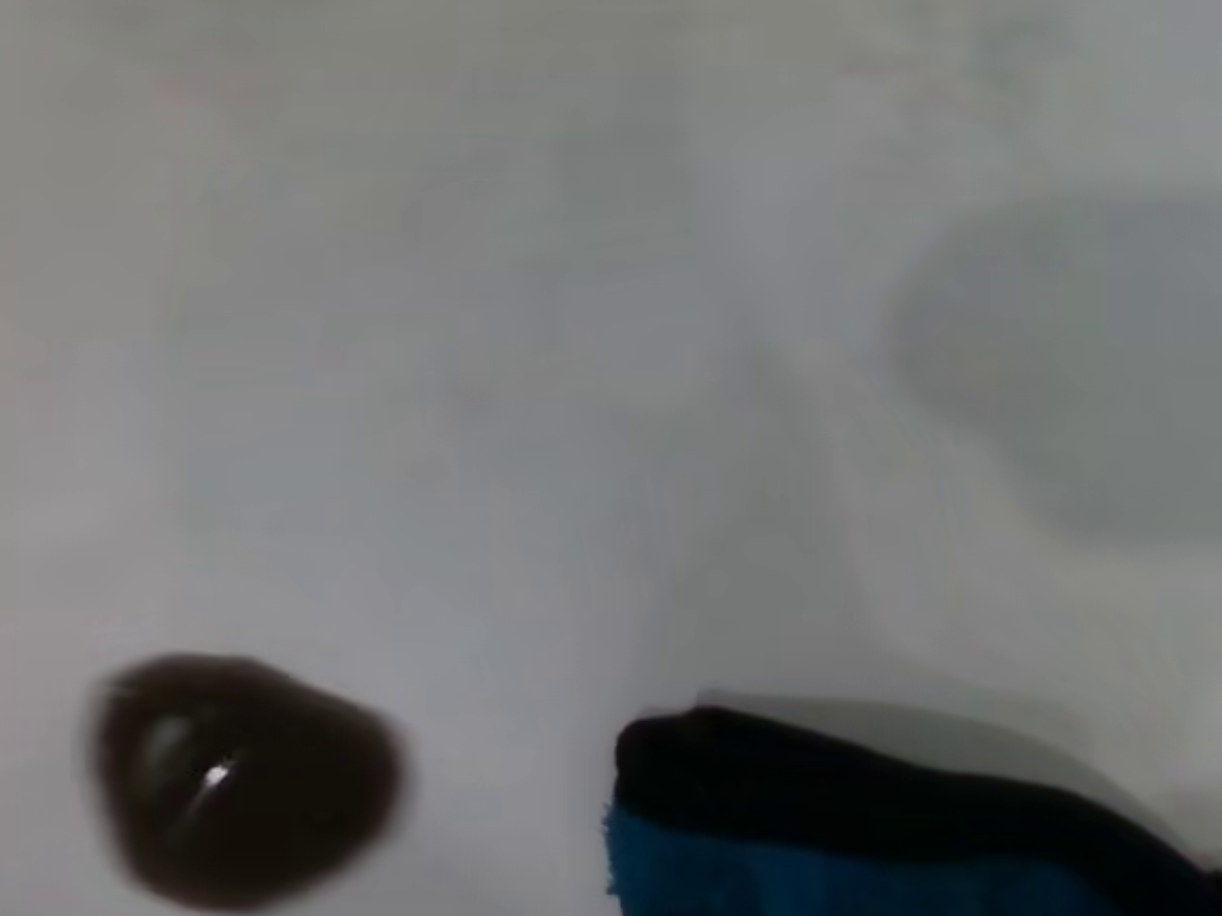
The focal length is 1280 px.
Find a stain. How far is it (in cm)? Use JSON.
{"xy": [245, 778], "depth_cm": 20.1}
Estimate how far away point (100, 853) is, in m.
0.20
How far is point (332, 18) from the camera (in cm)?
20.9
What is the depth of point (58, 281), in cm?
20.7
